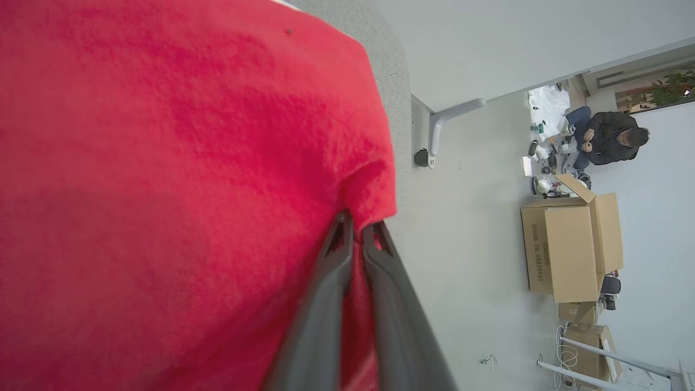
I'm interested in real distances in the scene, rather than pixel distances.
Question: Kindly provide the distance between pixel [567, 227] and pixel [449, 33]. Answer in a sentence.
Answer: The 3D distance between pixel [567, 227] and pixel [449, 33] comes to 1.645 m.

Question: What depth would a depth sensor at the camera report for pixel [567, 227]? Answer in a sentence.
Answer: The distance between the lens and pixel [567, 227] is 1.628 m.

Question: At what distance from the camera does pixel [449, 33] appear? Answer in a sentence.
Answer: Pixel [449, 33] appears at a camera distance of 0.584 m.

